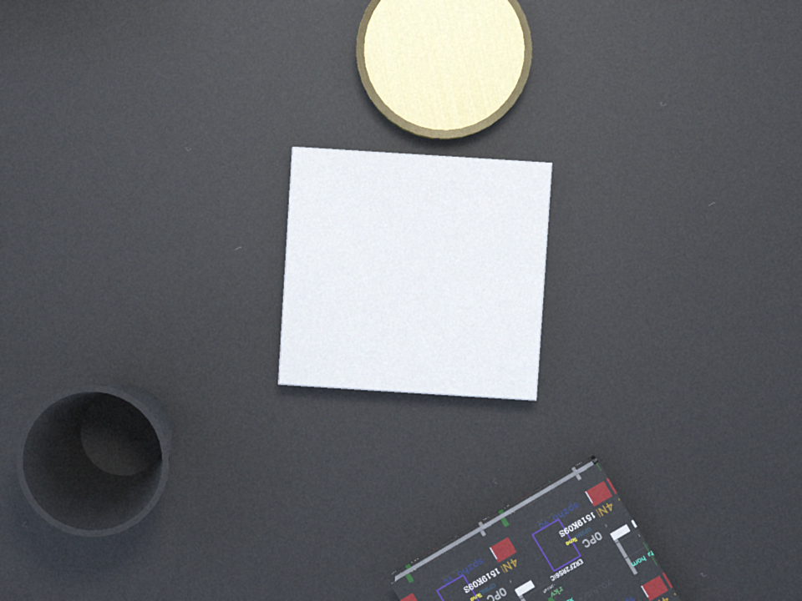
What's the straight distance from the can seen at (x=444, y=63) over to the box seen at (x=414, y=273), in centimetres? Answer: 10.3 cm
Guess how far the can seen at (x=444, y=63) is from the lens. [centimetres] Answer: 101.9 cm
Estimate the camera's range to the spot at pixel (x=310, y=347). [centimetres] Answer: 103.2 cm
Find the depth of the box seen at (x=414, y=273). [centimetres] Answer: 103.0 cm
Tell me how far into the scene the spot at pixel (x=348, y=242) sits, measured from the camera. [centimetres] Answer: 102.9 cm
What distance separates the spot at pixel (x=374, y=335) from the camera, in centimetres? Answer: 103.2 cm
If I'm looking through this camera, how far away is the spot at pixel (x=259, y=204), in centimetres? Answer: 105.8 cm
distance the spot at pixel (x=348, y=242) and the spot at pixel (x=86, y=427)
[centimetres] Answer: 16.4 cm
